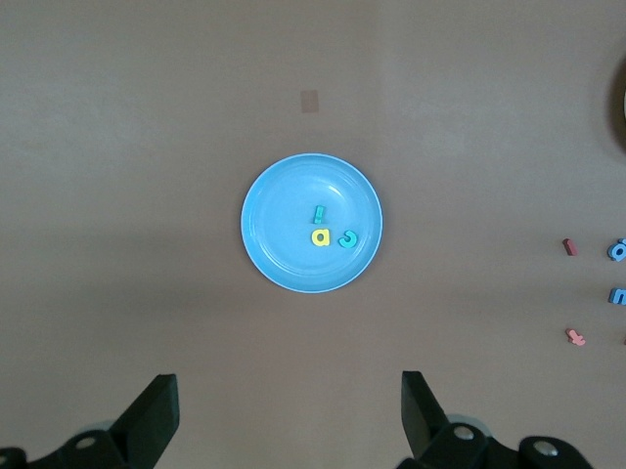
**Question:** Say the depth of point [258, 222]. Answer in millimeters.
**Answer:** Point [258, 222] sits about 547 mm away.

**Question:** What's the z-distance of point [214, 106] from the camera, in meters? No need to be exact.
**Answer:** The depth is 0.53 m.

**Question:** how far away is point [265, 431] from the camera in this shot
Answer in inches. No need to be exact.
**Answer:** Maybe 24 in.

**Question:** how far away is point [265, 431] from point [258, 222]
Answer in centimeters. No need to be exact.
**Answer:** Best guess: 34 cm.

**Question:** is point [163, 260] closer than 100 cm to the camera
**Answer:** yes

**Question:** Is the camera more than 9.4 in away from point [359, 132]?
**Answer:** yes

